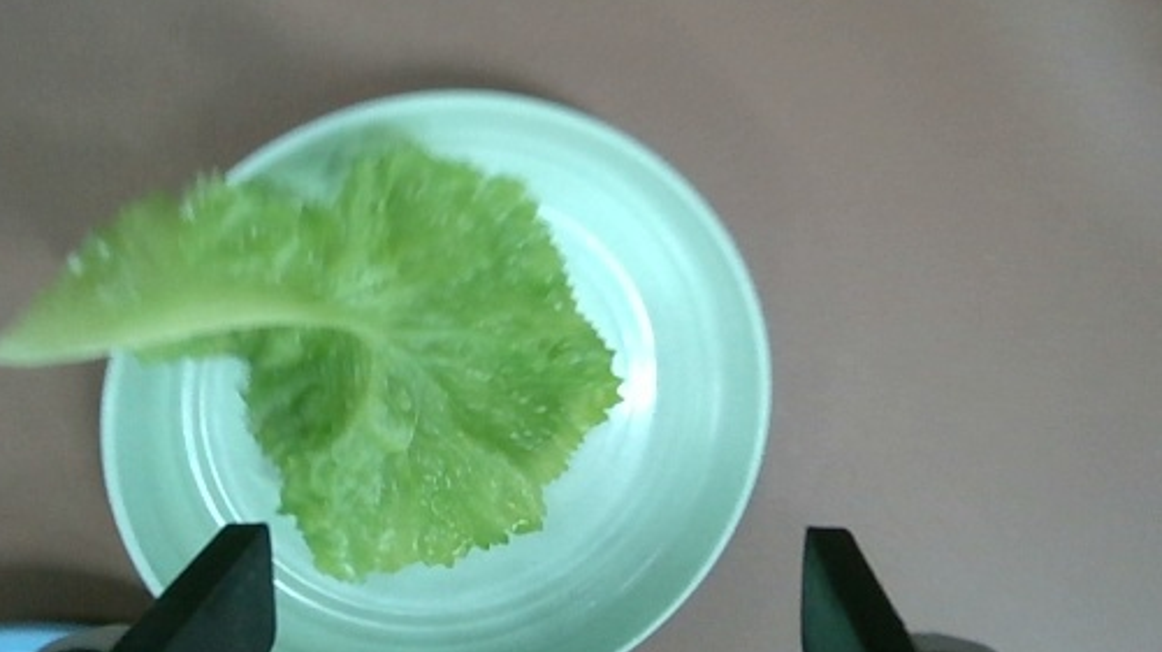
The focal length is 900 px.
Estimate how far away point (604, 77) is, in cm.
28.8
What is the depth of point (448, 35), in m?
0.27
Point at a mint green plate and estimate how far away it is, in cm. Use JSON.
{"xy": [497, 632], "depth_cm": 29.8}
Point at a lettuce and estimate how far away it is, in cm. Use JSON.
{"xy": [430, 377], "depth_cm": 26.8}
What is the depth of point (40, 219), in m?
0.26
